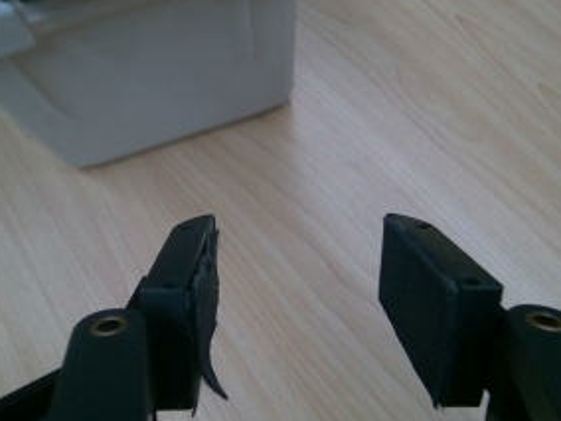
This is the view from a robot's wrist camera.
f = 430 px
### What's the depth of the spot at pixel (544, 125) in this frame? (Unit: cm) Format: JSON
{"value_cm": 28}

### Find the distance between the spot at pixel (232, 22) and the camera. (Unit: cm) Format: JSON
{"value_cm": 20}

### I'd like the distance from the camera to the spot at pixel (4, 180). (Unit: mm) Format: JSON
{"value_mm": 277}

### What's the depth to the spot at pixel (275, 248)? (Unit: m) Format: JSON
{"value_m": 0.25}

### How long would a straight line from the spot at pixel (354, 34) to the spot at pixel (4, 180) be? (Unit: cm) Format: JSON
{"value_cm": 26}

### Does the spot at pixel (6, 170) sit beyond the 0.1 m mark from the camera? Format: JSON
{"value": true}

